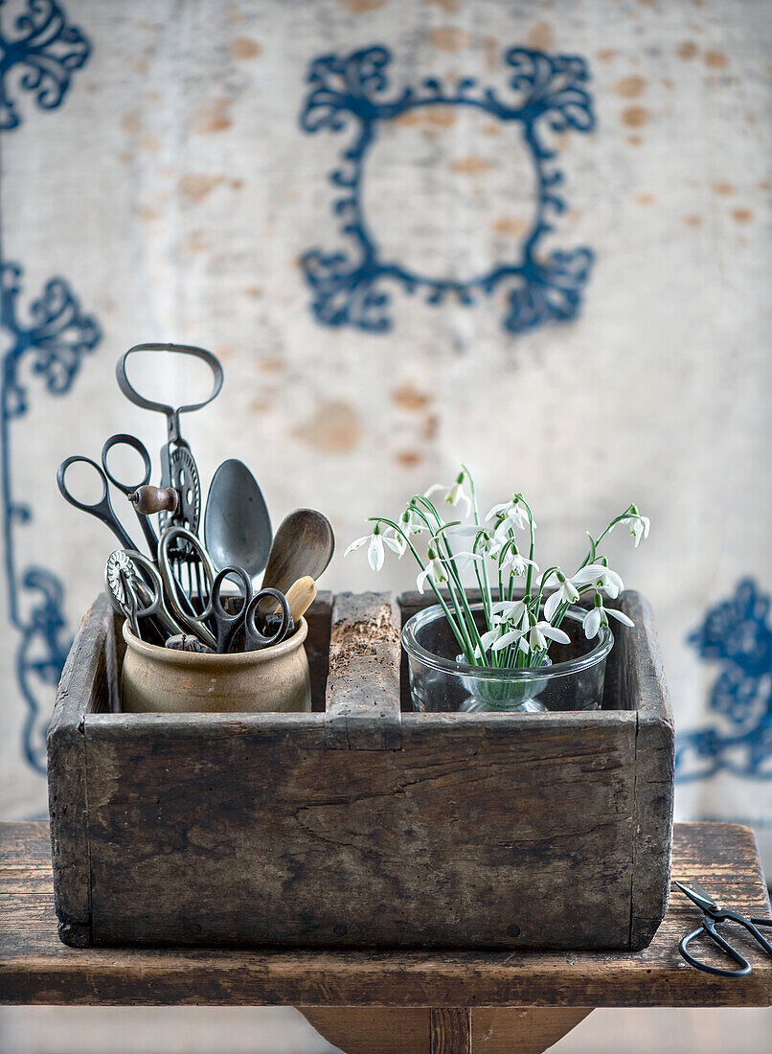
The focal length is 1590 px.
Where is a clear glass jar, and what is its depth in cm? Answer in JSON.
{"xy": [497, 682], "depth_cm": 92.0}
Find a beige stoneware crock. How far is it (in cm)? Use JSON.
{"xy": [215, 677], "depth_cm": 90.2}
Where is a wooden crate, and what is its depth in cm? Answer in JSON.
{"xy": [360, 808], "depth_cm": 87.6}
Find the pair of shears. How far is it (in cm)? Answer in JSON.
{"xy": [105, 481], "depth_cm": 96.2}
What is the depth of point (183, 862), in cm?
88.4
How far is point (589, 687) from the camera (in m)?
0.935
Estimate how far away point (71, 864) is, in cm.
88.4
